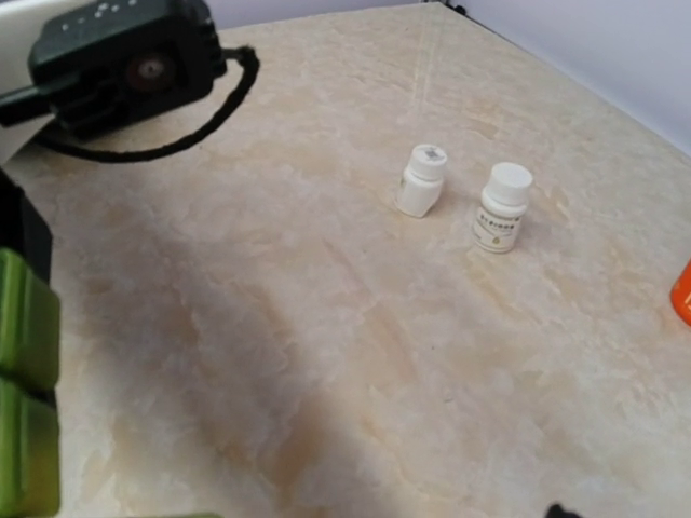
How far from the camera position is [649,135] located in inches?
21.19

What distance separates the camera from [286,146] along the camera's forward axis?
0.474 meters

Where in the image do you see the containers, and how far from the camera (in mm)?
(24,372), 102 mm

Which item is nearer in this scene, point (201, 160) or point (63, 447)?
point (63, 447)

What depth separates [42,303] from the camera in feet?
0.375

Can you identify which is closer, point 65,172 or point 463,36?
point 65,172

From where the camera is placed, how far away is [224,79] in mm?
561

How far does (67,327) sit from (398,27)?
572 mm

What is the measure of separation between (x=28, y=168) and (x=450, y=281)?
1.191 ft

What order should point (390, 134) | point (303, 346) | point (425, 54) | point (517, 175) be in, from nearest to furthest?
1. point (303, 346)
2. point (517, 175)
3. point (390, 134)
4. point (425, 54)

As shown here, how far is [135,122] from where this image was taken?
16.3cm

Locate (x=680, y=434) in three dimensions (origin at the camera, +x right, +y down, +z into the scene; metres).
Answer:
(0.201, 0.104, 0.286)

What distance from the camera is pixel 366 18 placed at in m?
0.716

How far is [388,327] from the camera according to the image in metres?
0.336

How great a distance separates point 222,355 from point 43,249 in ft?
0.557

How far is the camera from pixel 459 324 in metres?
0.341

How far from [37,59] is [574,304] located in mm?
340

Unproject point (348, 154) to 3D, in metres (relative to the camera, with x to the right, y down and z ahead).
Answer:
(0.007, -0.090, 0.468)
